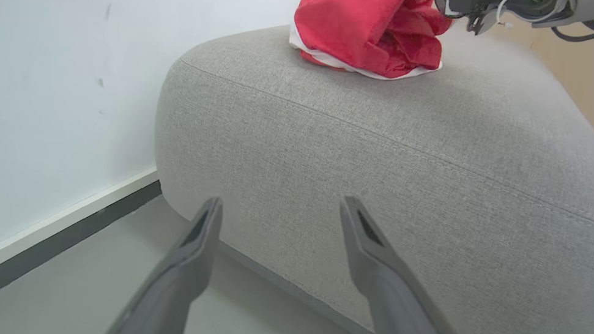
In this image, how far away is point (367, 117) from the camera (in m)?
0.295

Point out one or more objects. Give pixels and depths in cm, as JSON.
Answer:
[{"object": "pale wall", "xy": [10, 85], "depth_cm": 33.1}, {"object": "sofa", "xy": [377, 165], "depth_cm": 28.1}]

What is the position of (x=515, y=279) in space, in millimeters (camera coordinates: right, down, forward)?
(185, 95, 246)

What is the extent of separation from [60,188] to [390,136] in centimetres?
47.6

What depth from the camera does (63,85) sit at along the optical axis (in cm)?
38.6

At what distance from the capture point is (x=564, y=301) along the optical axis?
0.778 feet

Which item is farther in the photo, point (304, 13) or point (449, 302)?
point (304, 13)

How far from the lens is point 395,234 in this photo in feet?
0.914

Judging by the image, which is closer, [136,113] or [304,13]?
[304,13]

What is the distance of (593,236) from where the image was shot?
0.233 m

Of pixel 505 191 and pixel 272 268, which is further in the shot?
pixel 272 268

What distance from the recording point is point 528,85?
0.395 meters

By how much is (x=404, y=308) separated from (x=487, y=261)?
232mm

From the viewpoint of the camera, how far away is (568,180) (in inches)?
9.90

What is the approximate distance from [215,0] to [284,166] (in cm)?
42.4

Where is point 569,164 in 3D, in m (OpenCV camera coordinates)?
(0.238, -0.002, 0.262)

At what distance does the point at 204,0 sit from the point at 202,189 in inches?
14.66

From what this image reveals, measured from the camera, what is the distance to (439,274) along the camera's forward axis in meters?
0.270
